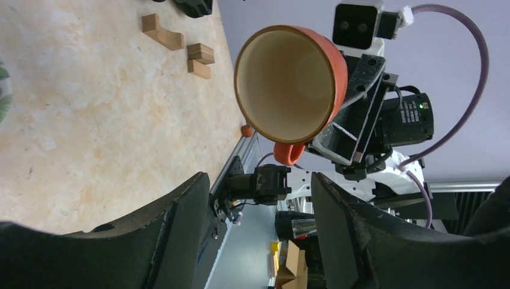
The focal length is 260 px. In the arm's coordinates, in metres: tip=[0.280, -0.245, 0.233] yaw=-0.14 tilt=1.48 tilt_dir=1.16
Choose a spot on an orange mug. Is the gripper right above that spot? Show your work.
Orange mug: at (291, 65)
Going straight down, the gripper lands at: (7, 201)
Error right in the picture ≈ -0.018 m (as if seen from straight overhead; perspective puts the point's pixel right of the landing spot)
Error up in the picture ≈ 0.060 m
Picture right, in the arm's axes = (cos(yaw), sin(yaw)) = (cos(-0.14), sin(-0.14)) = (0.990, -0.140)
Picture up, in the arm's axes = (-sin(yaw), cos(yaw)) = (0.140, 0.990)
Move = error right × picture right + error up × picture up = -0.018 × (0.990, -0.140) + 0.060 × (0.140, 0.990) = (-0.009, 0.062) m
New position = tip + move = (0.280, -0.245) + (-0.009, 0.062) = (0.271, -0.183) m
Length of the move = √((-0.009)² + 0.062²) = 0.063 m
Lined up (within 0.02 m)? 0.063 ≥ 0.02, so no
